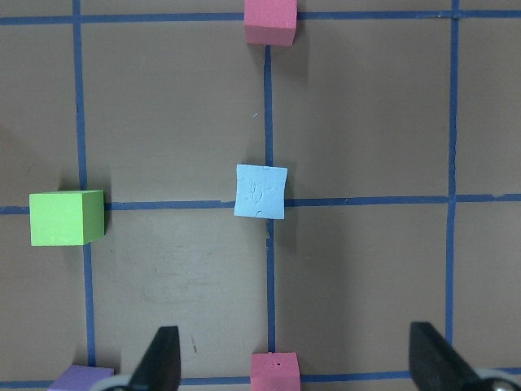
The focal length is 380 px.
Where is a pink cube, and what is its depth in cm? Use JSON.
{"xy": [270, 19], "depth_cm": 43.5}
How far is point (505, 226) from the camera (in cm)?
50.2
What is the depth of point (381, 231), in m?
0.50
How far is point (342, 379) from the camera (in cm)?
51.2
